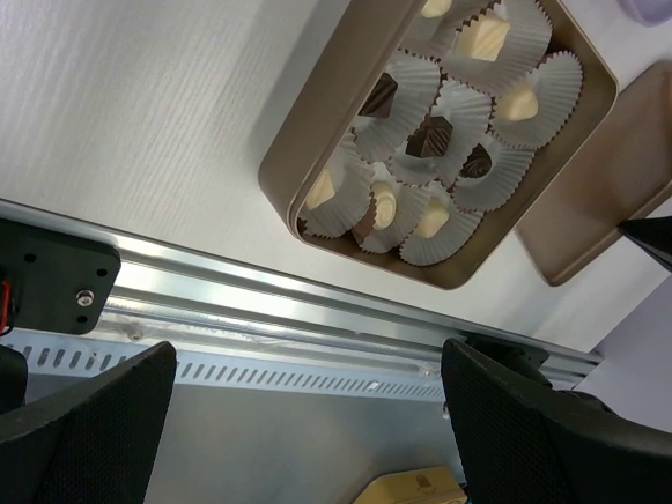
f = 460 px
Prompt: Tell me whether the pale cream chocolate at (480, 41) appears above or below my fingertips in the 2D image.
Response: above

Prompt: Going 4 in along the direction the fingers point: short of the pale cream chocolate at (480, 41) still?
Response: yes

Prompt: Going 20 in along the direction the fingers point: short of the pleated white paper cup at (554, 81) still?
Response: no

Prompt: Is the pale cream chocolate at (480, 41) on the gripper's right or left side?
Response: right

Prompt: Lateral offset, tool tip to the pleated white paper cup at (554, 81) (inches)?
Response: 7.3 to the right

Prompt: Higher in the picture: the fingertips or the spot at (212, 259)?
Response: the spot at (212, 259)

